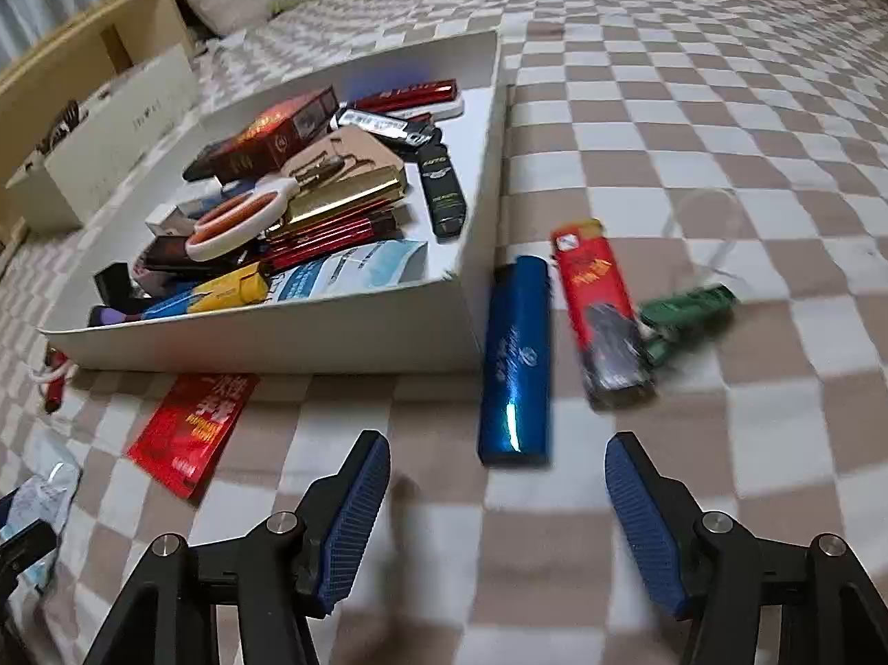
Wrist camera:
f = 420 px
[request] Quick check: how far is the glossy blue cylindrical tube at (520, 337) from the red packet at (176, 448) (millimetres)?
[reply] Approx. 156 millimetres.
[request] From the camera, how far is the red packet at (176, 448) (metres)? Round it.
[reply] Approx. 0.14 metres.
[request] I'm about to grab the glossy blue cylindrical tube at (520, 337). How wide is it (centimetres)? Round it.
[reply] Approx. 2 centimetres.
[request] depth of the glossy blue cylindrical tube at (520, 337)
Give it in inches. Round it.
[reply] Approx. 6 inches.
